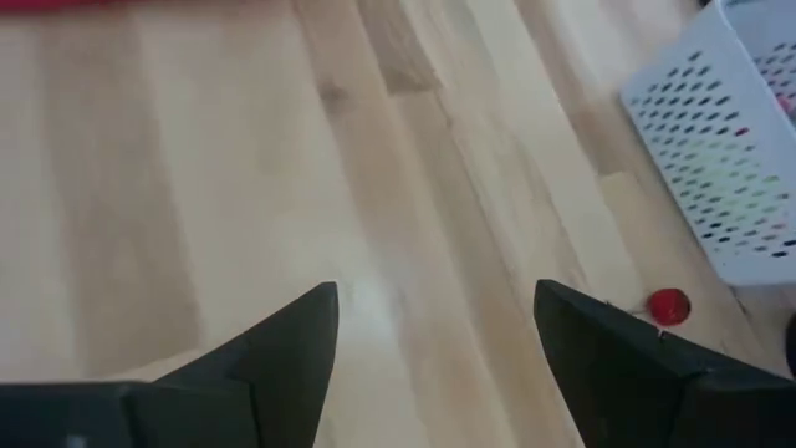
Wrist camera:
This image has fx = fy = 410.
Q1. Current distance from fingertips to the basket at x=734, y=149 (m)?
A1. Around 0.26 m.

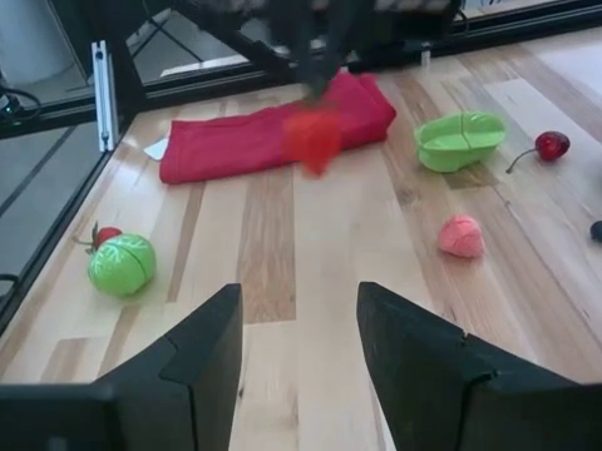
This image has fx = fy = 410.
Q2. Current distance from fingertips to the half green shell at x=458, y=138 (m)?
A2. Around 0.29 m.

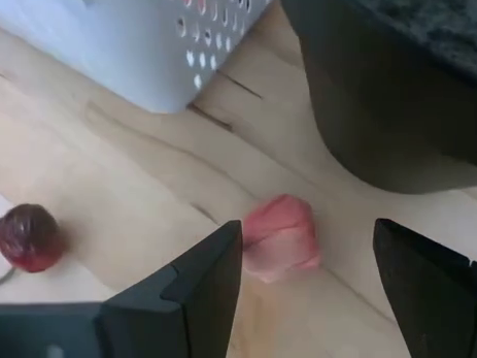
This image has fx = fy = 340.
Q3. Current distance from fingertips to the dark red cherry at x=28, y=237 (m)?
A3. Around 0.10 m.

